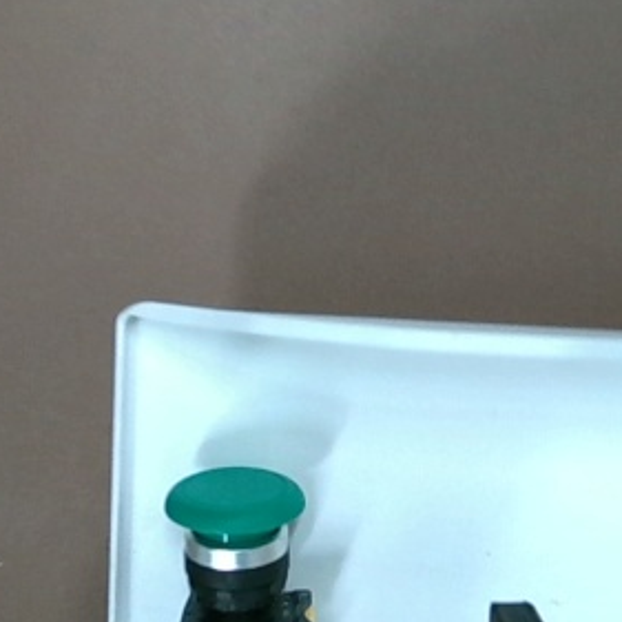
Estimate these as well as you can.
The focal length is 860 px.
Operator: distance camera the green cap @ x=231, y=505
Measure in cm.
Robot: Estimated at 23.2 cm.
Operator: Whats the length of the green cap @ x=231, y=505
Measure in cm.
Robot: I'd guess 3.7 cm.
